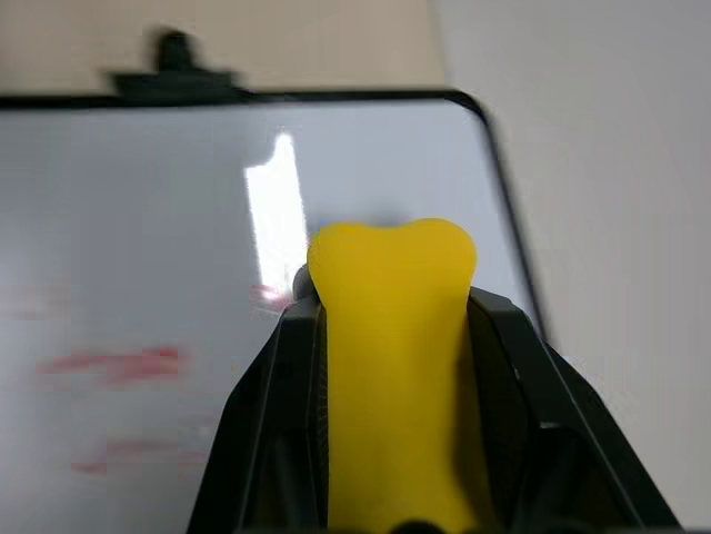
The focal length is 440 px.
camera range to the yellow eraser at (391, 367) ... 3.3 inches.
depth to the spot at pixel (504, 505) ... 2.8 inches.
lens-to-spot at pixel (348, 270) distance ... 3.6 inches.
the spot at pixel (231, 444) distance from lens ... 2.4 inches.
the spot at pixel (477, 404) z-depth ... 3.2 inches.
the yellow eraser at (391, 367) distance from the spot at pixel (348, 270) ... 0.8 inches.
